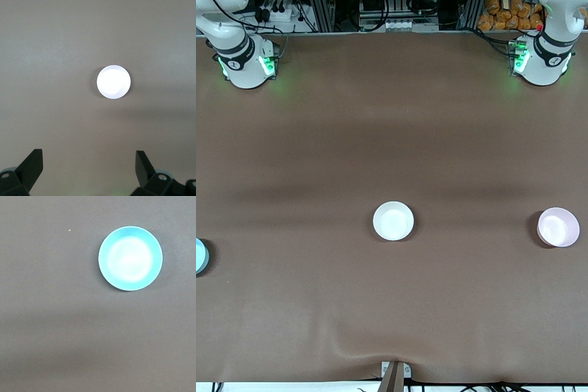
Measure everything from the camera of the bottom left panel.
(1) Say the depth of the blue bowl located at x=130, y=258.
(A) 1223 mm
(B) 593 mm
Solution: B
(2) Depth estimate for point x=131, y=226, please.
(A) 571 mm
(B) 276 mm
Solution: A
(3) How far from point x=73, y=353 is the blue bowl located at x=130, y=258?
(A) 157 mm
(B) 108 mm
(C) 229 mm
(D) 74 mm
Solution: C
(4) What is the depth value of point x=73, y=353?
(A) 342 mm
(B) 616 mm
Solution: B
